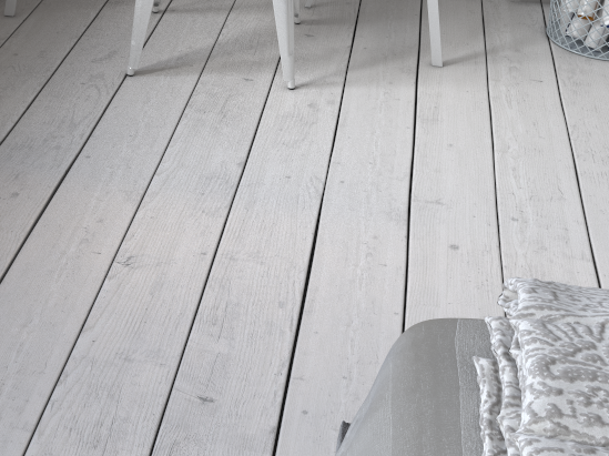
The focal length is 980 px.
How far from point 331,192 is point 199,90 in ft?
1.66

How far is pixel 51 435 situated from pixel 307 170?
0.87 metres

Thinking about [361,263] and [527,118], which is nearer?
[361,263]

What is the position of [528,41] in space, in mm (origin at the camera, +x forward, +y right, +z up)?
(2701, 601, 502)

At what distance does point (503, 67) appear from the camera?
2552 millimetres

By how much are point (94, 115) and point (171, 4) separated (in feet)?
2.19

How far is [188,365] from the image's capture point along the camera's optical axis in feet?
5.08

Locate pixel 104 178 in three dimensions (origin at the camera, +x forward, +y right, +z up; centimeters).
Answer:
(197, -40, 10)

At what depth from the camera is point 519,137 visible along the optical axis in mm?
2254

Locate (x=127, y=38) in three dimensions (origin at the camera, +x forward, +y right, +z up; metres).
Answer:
(2.53, -0.46, 0.49)

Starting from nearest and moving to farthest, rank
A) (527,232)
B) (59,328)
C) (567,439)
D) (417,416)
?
(567,439) < (417,416) < (59,328) < (527,232)

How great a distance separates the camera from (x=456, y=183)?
2.07 m

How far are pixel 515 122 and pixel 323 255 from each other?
28.6 inches

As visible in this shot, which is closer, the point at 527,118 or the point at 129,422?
the point at 129,422

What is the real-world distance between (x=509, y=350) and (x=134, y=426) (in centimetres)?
78

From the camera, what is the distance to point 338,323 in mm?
1669

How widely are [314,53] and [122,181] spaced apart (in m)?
0.78

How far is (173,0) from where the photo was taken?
9.02 ft

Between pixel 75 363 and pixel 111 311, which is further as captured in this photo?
pixel 111 311

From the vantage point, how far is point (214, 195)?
1.95 meters

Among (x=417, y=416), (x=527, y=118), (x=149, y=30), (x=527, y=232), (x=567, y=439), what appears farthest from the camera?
(x=149, y=30)

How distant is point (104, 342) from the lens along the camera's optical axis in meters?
1.57

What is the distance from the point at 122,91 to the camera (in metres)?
2.28
